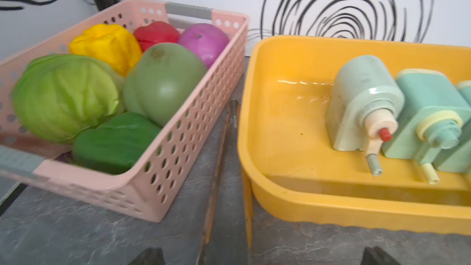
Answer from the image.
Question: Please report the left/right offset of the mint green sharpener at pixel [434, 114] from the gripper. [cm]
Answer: right by 16.4

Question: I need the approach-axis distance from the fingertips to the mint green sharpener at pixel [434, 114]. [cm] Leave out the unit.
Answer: 12.6

